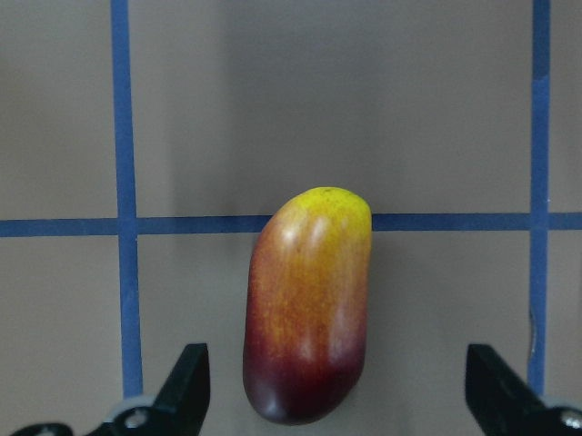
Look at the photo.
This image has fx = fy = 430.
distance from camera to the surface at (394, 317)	0.258 meters
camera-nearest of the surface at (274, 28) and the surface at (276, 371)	the surface at (276, 371)
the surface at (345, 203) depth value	0.221 meters
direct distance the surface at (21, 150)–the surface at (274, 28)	0.163 meters
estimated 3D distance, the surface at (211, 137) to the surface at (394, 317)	0.153 meters
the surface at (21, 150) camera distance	0.248 meters
